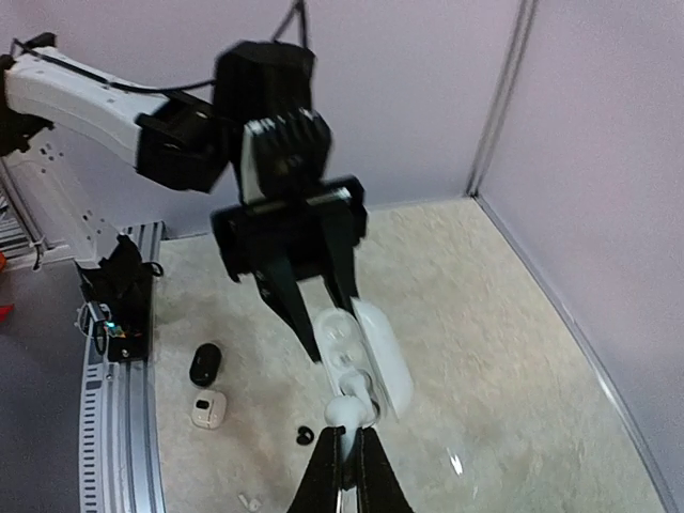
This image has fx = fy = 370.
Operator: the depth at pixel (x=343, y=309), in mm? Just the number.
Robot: 209
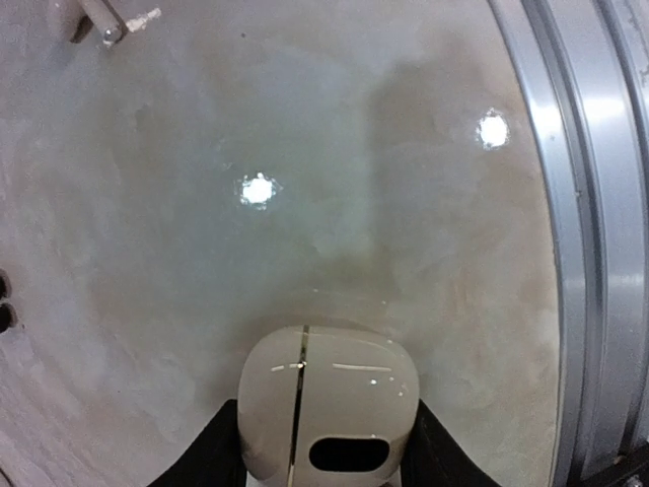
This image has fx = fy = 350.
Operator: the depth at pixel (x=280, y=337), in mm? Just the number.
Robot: 79
